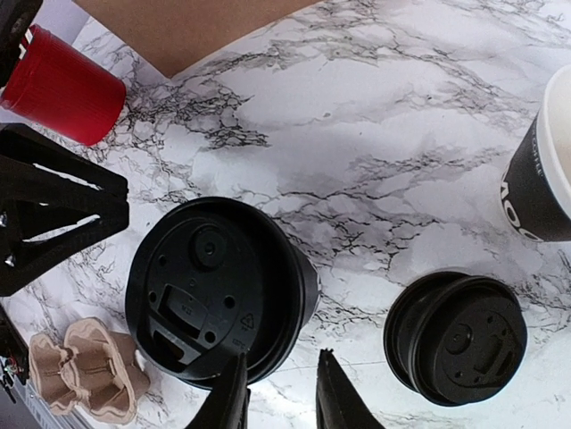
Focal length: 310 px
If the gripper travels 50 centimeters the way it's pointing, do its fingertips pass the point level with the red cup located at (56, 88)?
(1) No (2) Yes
(2) Yes
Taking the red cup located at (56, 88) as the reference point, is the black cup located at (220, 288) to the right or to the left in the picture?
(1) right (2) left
(1) right
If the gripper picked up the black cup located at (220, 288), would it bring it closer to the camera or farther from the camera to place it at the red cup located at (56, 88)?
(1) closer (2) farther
(2) farther
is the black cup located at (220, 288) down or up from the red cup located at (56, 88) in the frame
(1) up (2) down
(2) down
